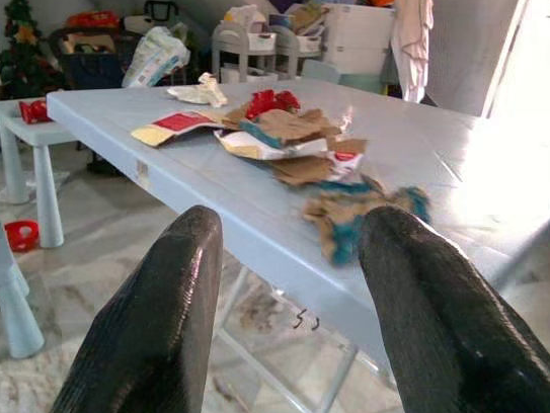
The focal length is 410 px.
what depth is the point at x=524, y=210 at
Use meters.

0.469

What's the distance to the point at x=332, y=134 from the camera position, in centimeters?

56.8

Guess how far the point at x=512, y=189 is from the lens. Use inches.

20.8

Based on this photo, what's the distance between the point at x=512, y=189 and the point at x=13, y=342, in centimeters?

120.3

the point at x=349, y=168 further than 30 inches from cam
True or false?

false

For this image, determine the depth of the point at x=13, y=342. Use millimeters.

1078

